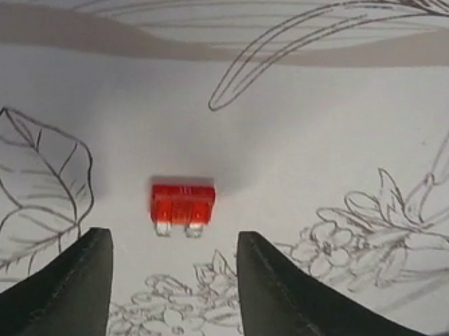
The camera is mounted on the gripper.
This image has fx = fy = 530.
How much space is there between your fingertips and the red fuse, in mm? 16
